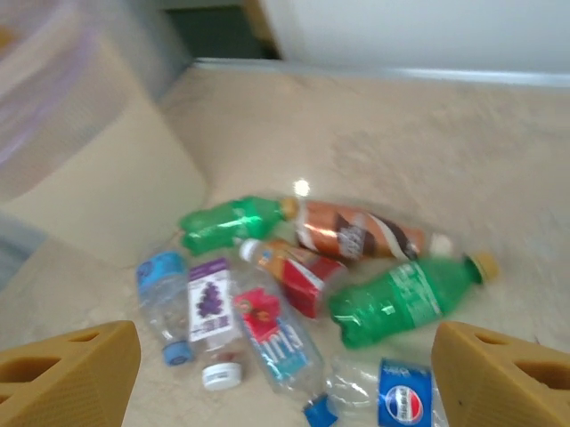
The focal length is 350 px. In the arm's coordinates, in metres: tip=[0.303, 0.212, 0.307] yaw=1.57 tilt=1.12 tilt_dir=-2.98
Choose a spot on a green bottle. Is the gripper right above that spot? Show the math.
Green bottle: pixel (419, 291)
Spot straight below the gripper: below the image
Gap right in the image ≈ 0.048 m
Gap up in the image ≈ 0.101 m
Image right, in the arm's axes = (cos(yaw), sin(yaw)) = (cos(1.57), sin(1.57)) = (0.001, 1.000)
Image up, in the arm's axes = (-sin(yaw), cos(yaw)) = (-1.000, 0.001)
Move = gap right × image right + gap up × image up = 0.048 × (0.001, 1.000) + 0.101 × (-1.000, 0.001) = (-0.101, 0.048) m
New position = tip + move = (0.303, 0.212) + (-0.101, 0.048) = (0.202, 0.260) m
Distance to move = √((-0.101)² + 0.048²) = 0.112 m
Lined up (within 0.02 m)? 0.112 ≥ 0.02, so no
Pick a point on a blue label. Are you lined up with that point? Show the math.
Blue label: pixel (404, 390)
Spot straight below the gripper: below the image
Gap right in the image ≈ 0.021 m
Gap up in the image ≈ 0.021 m
Image right, in the arm's axes = (cos(yaw), sin(yaw)) = (cos(1.57), sin(1.57)) = (0.001, 1.000)
Image up, in the arm's axes = (-sin(yaw), cos(yaw)) = (-1.000, 0.001)
Move = gap right × image right + gap up × image up = 0.021 × (0.001, 1.000) + 0.021 × (-1.000, 0.001) = (-0.021, 0.021) m
New position = tip + move = (0.303, 0.212) + (-0.021, 0.021) = (0.282, 0.233) m
Distance to move = √((-0.021)² + 0.021²) = 0.030 m
Lined up (within 0.02 m)? 0.030 ≥ 0.02, so no
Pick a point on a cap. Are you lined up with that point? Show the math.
Cap: pixel (223, 375)
Spot straight below the gripper: below the image
Gap right in the image ≈ -0.155 m
Gap up in the image ≈ 0.046 m
Image right, in the arm's axes = (cos(yaw), sin(yaw)) = (cos(1.57), sin(1.57)) = (0.001, 1.000)
Image up, in the arm's axes = (-sin(yaw), cos(yaw)) = (-1.000, 0.001)
Move = gap right × image right + gap up × image up = -0.155 × (0.001, 1.000) + 0.046 × (-1.000, 0.001) = (-0.046, -0.155) m
New position = tip + move = (0.303, 0.212) + (-0.046, -0.155) = (0.257, 0.057) m
Distance to move = √((-0.046)² + (-0.155)²) = 0.162 m
Lined up (within 0.02 m)? 0.162 ≥ 0.02, so no
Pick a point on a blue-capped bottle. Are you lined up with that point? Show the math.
Blue-capped bottle: pixel (163, 273)
Spot straight below the gripper: below the image
Gap right in the image ≈ -0.246 m
Gap up in the image ≈ 0.167 m
Image right, in the arm's axes = (cos(yaw), sin(yaw)) = (cos(1.57), sin(1.57)) = (0.001, 1.000)
Image up, in the arm's axes = (-sin(yaw), cos(yaw)) = (-1.000, 0.001)
Move = gap right × image right + gap up × image up = -0.246 × (0.001, 1.000) + 0.167 × (-1.000, 0.001) = (-0.167, -0.246) m
New position = tip + move = (0.303, 0.212) + (-0.167, -0.246) = (0.136, -0.034) m
Distance to move = √((-0.167)² + (-0.246)²) = 0.297 m
Lined up (within 0.02 m)? 0.297 ≥ 0.02, so no
